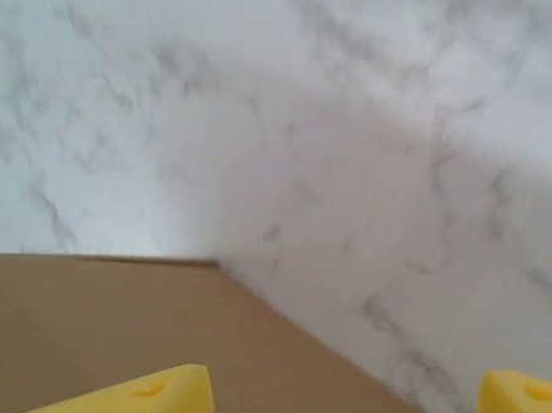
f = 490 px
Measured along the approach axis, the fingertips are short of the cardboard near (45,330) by 0.082m.
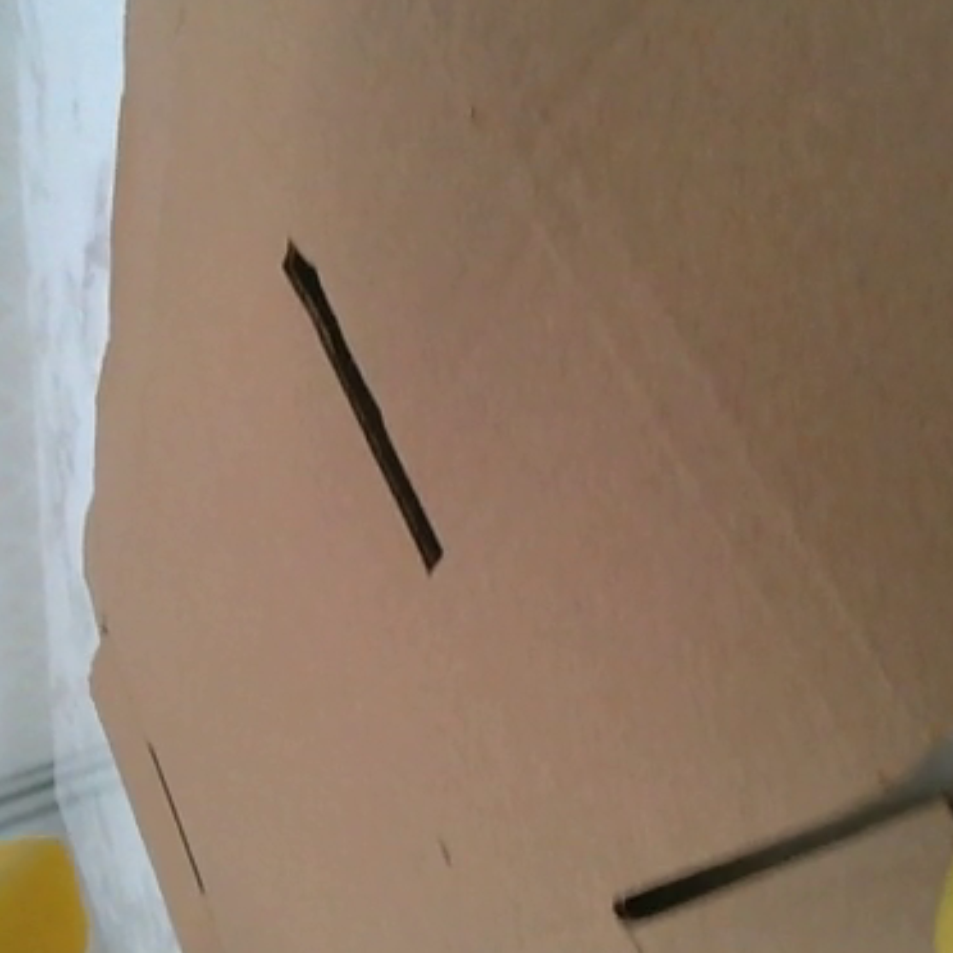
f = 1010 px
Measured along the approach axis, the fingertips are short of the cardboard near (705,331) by 0.041m.
